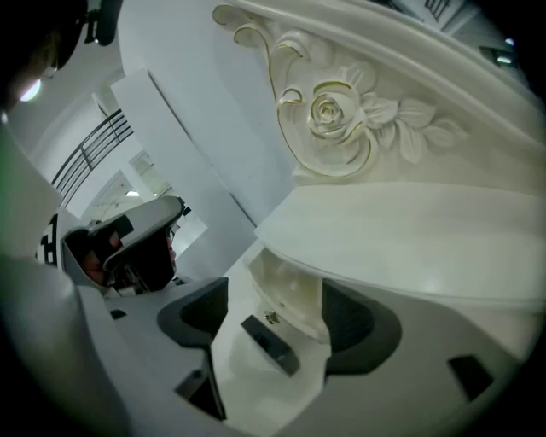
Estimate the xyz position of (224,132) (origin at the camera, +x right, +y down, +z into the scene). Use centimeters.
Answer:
(-15.6, -26.9, 36.0)

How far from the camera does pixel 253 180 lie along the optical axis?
0.458 meters

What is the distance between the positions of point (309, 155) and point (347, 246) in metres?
0.133

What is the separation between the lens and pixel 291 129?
0.521 ft

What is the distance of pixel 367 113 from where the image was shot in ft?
0.286

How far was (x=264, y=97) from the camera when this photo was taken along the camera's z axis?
0.193 m

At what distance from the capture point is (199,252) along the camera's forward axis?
27.34 inches

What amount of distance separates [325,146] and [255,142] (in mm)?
222

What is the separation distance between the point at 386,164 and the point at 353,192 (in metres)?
0.053

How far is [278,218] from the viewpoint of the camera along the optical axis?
197 mm

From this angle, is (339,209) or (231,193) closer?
(339,209)

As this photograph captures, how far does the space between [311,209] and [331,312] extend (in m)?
0.126

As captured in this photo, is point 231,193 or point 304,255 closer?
point 304,255

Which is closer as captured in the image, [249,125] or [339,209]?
[339,209]

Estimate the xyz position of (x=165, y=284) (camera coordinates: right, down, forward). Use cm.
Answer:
(-13.4, 8.7, 12.2)

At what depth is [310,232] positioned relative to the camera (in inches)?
5.55

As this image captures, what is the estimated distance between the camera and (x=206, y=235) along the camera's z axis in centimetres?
71.6
